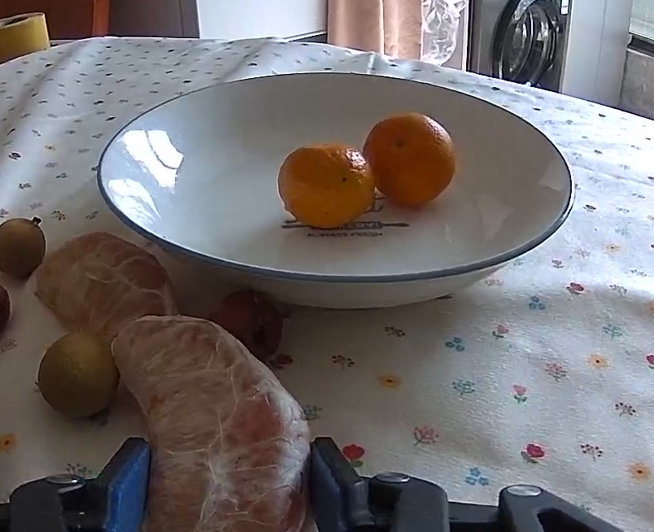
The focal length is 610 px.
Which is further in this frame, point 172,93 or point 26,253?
point 172,93

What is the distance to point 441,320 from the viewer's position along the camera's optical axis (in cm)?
22.5

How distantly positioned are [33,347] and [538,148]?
0.776 feet

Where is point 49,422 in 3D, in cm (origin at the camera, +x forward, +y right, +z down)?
(17.2, -8.7, 4.9)

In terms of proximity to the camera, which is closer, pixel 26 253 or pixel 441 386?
pixel 441 386

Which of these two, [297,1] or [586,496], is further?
[297,1]

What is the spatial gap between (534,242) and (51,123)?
331 millimetres

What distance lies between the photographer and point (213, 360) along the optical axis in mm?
169

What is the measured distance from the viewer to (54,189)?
312mm

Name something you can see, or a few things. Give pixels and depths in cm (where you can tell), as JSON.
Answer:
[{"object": "peeled pomelo segment", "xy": [224, 462], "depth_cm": 12.8}, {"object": "white blue-rimmed bowl", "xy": [521, 242]}, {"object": "floral-clothed bench", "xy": [622, 389], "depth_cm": 19.7}]

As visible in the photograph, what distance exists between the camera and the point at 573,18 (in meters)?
1.959

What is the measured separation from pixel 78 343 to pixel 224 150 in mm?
163

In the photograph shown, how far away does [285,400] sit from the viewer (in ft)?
0.473

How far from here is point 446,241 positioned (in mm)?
261

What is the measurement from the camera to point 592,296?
236mm

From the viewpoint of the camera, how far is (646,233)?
0.927 ft

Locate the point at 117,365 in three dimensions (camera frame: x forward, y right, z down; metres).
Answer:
(0.178, -0.065, 0.031)

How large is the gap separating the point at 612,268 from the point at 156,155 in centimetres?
22.0
